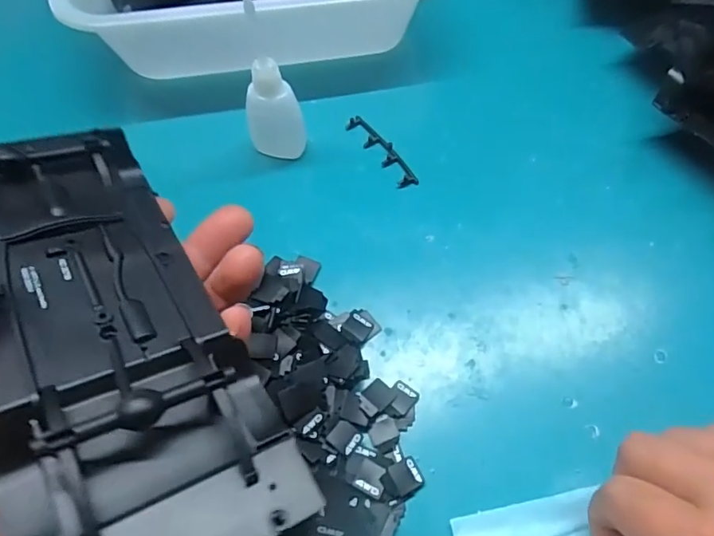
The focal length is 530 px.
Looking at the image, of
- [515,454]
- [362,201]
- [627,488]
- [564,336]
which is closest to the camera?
[627,488]

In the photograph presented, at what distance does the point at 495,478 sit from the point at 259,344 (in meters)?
0.13

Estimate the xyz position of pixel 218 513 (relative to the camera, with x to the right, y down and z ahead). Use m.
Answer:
(-0.039, 0.069, 0.151)

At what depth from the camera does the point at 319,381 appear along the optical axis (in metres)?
0.26

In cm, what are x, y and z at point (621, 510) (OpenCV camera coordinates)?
(9.7, 8.9, 18.6)

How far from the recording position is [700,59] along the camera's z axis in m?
0.31

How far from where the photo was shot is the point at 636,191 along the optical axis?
1.063 feet

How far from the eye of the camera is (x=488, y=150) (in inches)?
13.65

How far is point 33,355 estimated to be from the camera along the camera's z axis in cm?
16.9

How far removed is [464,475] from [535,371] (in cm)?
6.5

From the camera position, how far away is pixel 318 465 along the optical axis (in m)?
0.24

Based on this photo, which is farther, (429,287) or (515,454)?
(429,287)

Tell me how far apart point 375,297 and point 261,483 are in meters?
0.15

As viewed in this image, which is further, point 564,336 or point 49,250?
point 564,336

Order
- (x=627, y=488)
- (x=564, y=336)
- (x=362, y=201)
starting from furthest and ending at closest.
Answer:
(x=362, y=201), (x=564, y=336), (x=627, y=488)

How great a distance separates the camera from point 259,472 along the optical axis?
0.524 ft

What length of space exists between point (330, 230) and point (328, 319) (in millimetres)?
62

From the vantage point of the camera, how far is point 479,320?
11.26 inches

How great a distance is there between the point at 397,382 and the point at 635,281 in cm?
15.3

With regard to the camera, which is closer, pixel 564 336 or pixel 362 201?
pixel 564 336

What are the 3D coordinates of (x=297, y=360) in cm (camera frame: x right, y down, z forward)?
(-2.8, 4.4, 25.5)

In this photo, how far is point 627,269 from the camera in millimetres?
300

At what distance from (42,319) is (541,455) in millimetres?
217
